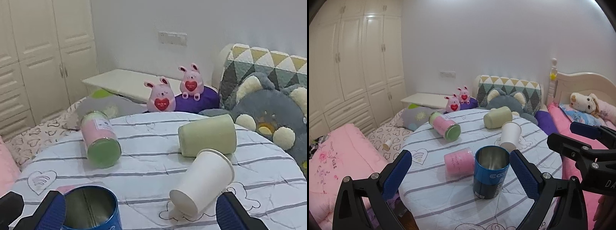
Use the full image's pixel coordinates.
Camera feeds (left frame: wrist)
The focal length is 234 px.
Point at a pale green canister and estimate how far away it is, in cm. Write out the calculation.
Pixel: (207, 136)
Edge pixels: (178, 140), (236, 134)
Apparent span = sqrt((236 - 178)**2 + (140 - 134)**2) = 58 px
Actual span ~ 10.8 cm
Depth = focal length * actual span / apparent span = 234 * 10.8 / 58 = 43.6 cm
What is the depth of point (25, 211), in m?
0.344
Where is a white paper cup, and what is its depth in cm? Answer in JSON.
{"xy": [202, 183], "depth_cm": 30.9}
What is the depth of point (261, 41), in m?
1.061
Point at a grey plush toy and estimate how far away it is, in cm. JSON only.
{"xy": [283, 117], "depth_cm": 79.5}
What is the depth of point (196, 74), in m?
1.031
